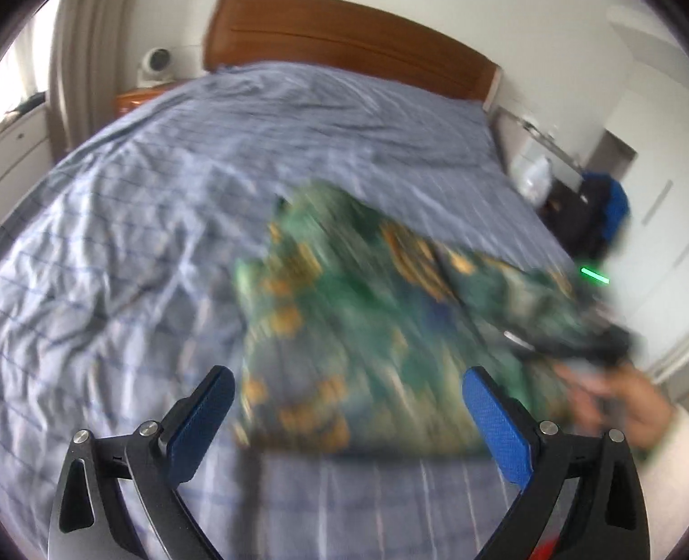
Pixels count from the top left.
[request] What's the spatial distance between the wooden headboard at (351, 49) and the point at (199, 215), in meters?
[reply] 1.473 meters.
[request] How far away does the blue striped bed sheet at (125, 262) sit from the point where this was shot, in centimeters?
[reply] 27.4 centimeters.
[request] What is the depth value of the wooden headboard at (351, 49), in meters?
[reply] 1.177 meters.
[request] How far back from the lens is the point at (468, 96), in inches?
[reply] 54.5 inches.
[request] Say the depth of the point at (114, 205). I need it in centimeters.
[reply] 32.3 centimeters.
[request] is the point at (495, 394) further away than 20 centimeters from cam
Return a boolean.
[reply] False
